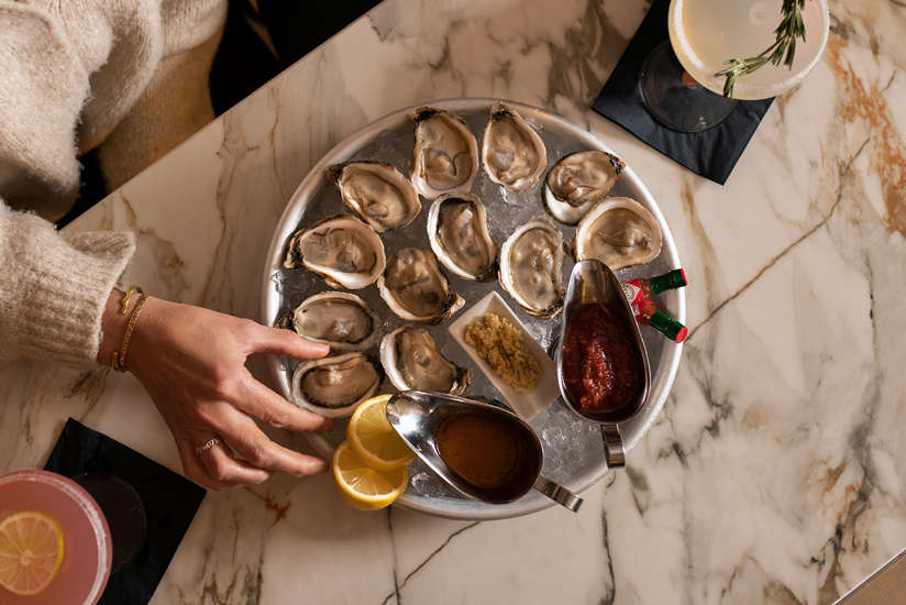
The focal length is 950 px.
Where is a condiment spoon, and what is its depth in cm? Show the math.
Location: (618, 311)
Opposite edges: (592, 259), (618, 465)
Size in the image = √((618 - 592)² + (465 - 259)²) = 208 px
Actual size ≈ 16.5 cm
Distance = focal length × actual size / size in the image = 950 × 16.5 / 208 = 75.4 cm
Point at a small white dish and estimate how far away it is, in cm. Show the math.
Location: (508, 393)
Opposite edges: (472, 306), (547, 408)
Size in the image = √((547 - 472)² + (408 - 306)²) = 127 px
Actual size ≈ 10.1 cm
Distance = focal length × actual size / size in the image = 950 × 10.1 / 127 = 75.6 cm
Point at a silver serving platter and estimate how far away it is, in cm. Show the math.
Location: (505, 213)
Opposite edges: (343, 141), (627, 461)
Size in the image = √((627 - 343)² + (461 - 141)²) = 428 px
Actual size ≈ 35.4 cm
Distance = focal length × actual size / size in the image = 950 × 35.4 / 428 = 78.6 cm
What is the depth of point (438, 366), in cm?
78.5
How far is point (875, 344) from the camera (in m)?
0.858
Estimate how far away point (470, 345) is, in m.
0.764
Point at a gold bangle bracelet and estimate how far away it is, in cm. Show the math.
Location: (129, 328)
Opposite edges: (117, 371), (137, 286)
Size in the image = √((137 - 117)² + (371 - 286)²) = 87 px
Actual size ≈ 6.9 cm
Distance = focal length × actual size / size in the image = 950 × 6.9 / 87 = 75.3 cm
